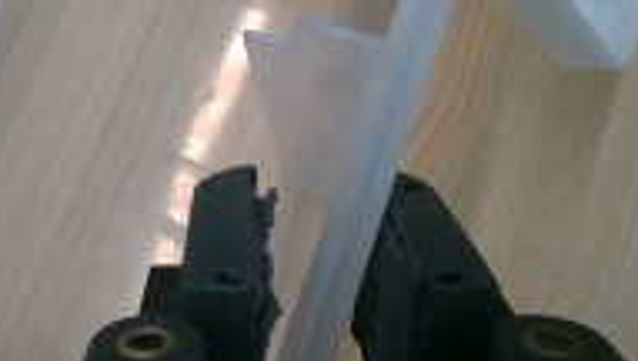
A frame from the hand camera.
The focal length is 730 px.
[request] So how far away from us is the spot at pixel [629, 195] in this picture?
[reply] 18.4 centimetres.
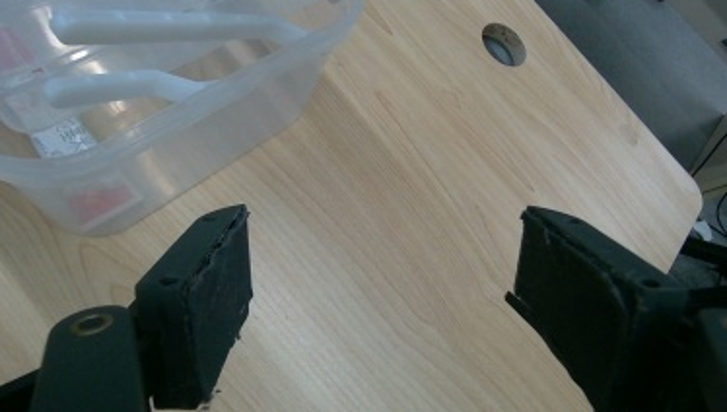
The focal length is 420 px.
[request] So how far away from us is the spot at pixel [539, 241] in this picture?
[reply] 9.2 centimetres.
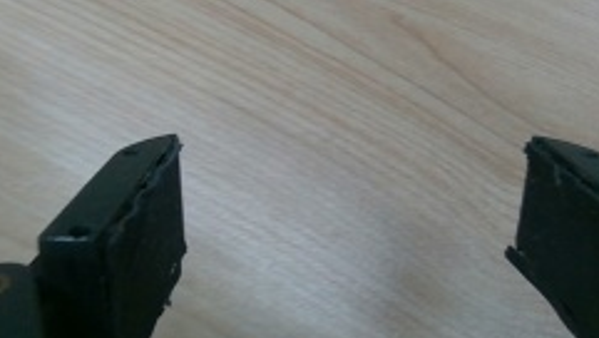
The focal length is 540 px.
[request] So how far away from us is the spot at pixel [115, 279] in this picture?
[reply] 7.1 centimetres.
